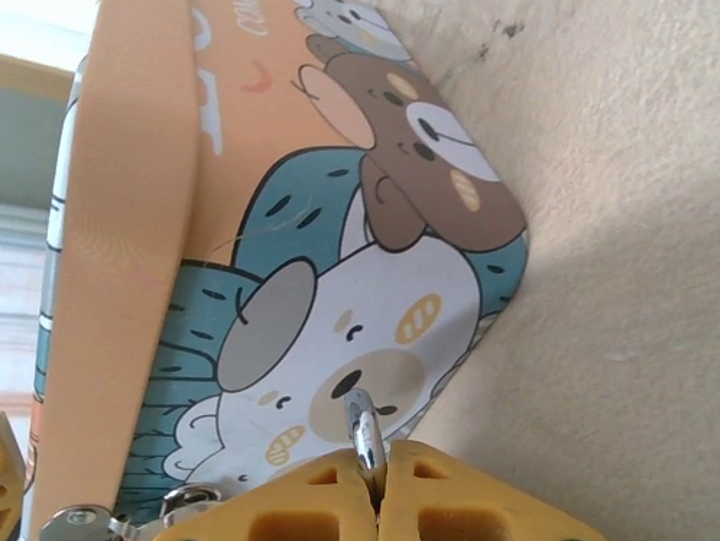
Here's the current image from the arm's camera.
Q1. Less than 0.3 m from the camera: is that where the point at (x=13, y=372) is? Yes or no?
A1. No.

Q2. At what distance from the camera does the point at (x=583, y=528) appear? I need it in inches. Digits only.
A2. 2.6

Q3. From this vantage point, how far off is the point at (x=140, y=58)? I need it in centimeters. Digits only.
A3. 7.5

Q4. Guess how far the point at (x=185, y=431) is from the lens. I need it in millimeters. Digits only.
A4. 97

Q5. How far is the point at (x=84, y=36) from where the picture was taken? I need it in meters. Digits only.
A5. 0.603

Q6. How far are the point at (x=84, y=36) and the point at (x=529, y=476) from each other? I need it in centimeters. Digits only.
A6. 66.5

